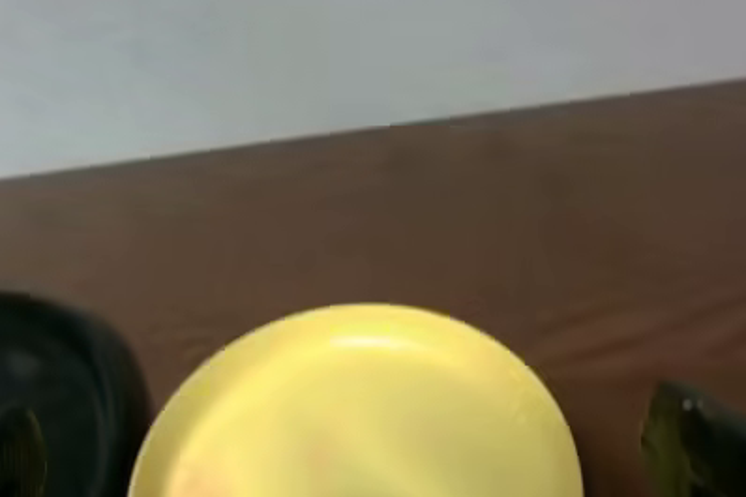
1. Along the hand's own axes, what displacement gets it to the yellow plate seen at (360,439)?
Right by 16 millimeters, down by 143 millimeters and forward by 148 millimeters.
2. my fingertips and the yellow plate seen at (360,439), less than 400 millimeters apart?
Yes.
